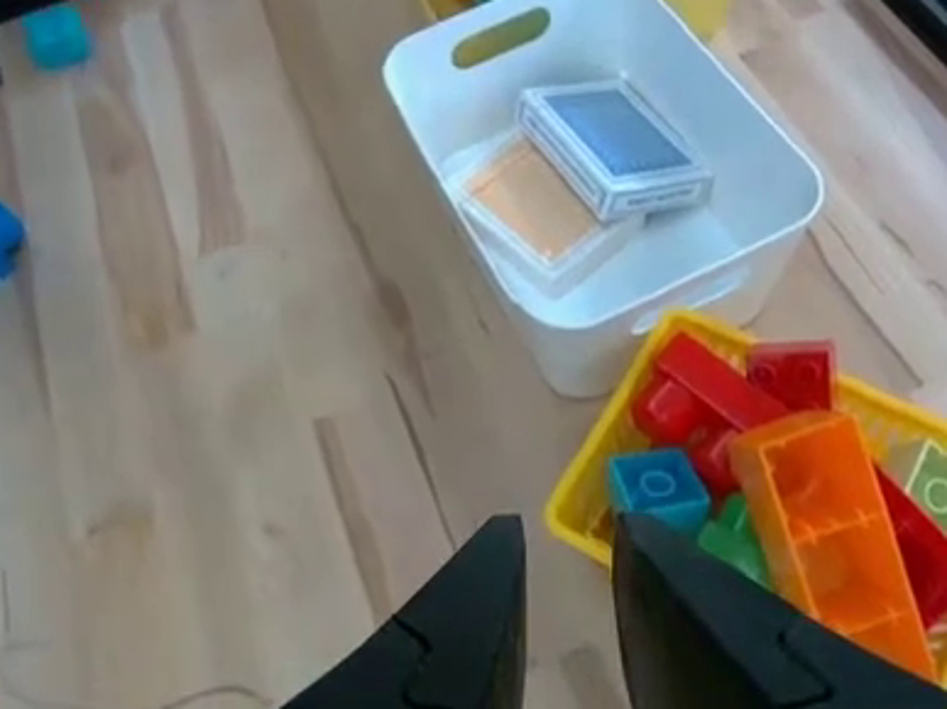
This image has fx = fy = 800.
In this photo, is the gripper on the right or the left side of the blue card seen at [615, 135]?

left

With respect to the image's vertical axis, is the small yellow basket seen at [590, 480] displaced down or up from the orange card seen at [524, 204]?

down

Is the white plastic bin seen at [708, 135] within 6 inches of the gripper's fingertips in a straight line? (Y/N)

N

Please say whether the orange card seen at [524, 204] appears left or right of the white plastic bin seen at [708, 135] in the photo.

left

